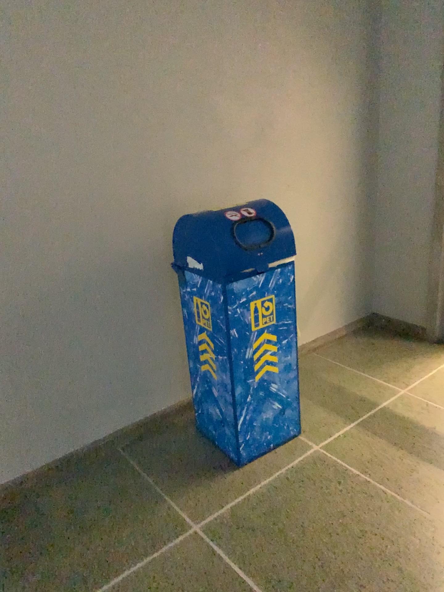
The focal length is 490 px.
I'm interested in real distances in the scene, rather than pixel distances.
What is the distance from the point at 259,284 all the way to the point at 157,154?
2.47 ft

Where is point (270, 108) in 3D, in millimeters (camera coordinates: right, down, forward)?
(251, -916, 2496)

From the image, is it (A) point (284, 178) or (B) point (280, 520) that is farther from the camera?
(A) point (284, 178)

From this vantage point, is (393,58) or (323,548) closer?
(323,548)

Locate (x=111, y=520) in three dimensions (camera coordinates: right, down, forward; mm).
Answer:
(-426, 894, 1910)

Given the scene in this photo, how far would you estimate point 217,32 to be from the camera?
2217 mm

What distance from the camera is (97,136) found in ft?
6.51

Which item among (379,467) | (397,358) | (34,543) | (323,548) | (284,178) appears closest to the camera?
(323,548)

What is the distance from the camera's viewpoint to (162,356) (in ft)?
7.95

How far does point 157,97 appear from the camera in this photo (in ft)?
6.91

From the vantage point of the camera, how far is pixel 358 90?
9.43 ft

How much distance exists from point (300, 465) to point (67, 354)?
1111 mm

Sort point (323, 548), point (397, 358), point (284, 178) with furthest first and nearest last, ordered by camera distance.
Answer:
1. point (397, 358)
2. point (284, 178)
3. point (323, 548)

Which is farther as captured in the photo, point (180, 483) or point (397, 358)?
point (397, 358)

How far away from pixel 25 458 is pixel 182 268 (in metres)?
1.05

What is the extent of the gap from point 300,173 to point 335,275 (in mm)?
726

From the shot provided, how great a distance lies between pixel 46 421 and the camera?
6.98 feet

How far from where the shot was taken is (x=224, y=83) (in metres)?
2.30

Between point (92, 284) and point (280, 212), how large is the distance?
853 millimetres

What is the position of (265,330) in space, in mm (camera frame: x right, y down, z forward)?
(184, 169, 2023)

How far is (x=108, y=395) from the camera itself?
90.4 inches

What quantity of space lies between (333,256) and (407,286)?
55cm

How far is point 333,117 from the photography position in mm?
2791
